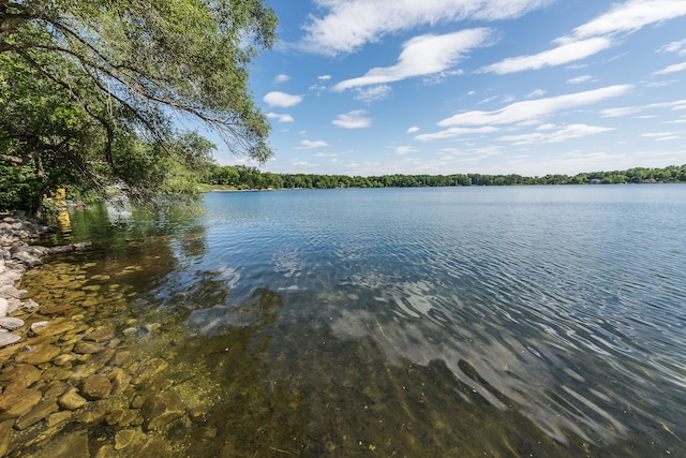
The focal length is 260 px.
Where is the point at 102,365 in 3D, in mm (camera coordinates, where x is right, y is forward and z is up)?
(-6643, 7105, -3758)

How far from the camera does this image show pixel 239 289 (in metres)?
13.0

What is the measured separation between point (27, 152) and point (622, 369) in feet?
112

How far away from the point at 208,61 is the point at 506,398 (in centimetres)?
1574

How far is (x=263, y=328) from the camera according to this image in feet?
30.8

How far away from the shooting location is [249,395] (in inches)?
247

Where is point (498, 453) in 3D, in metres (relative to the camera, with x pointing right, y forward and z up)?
(3.04, 5.01, -4.36)

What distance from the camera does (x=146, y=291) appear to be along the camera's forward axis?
12367 millimetres

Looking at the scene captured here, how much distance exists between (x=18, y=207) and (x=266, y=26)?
36.9m

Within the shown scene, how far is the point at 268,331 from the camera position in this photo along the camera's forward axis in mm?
9195

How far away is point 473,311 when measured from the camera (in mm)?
10633

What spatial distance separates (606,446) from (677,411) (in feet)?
9.07

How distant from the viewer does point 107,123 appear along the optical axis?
13.9 metres

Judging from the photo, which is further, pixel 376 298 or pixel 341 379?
pixel 376 298

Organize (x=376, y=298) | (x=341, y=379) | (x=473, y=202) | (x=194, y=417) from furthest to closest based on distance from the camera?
(x=473, y=202), (x=376, y=298), (x=341, y=379), (x=194, y=417)

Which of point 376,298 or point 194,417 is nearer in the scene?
point 194,417

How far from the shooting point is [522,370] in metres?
7.33

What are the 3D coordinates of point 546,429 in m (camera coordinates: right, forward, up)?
(4.36, 5.52, -4.30)

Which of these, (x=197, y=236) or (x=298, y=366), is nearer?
(x=298, y=366)

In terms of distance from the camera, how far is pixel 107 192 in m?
21.3

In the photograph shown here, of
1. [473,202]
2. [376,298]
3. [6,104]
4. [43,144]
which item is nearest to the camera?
[376,298]

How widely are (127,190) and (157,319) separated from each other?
15.2m

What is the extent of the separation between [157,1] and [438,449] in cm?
1500
